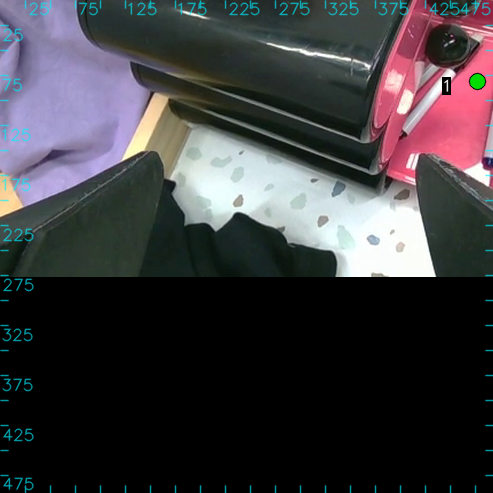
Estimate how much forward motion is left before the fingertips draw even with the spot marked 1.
The axial distance from the jaws to the spot marked 1 is 167mm.
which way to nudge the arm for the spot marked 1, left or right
With the gripper as reference, the spot marked 1 sits to the right.
